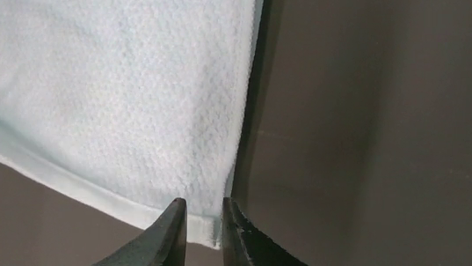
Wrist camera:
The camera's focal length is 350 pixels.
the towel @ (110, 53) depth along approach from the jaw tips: 9 cm
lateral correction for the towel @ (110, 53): Left: 5 cm
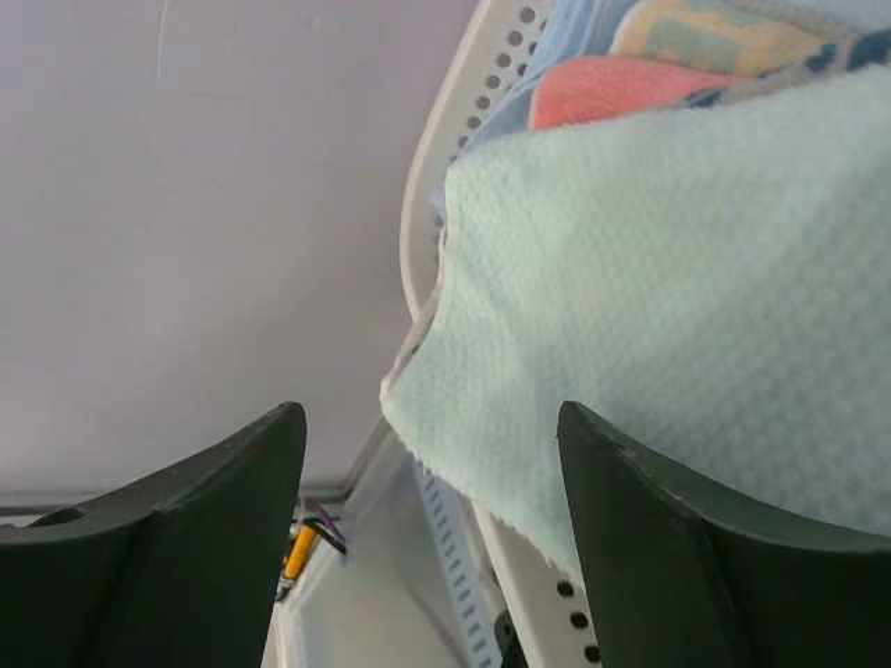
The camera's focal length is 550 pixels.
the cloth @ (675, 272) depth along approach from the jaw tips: 2 cm
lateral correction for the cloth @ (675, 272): Right: 6 cm
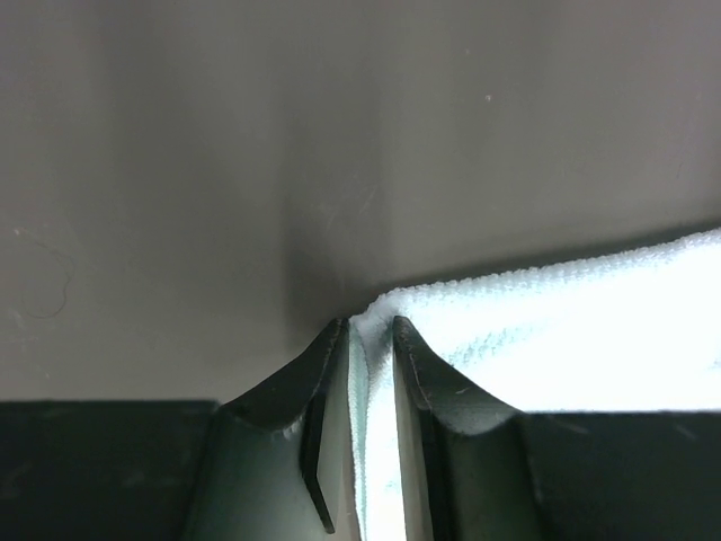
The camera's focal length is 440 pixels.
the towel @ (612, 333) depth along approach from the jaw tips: 2 cm
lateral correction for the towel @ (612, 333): Right: 10 cm
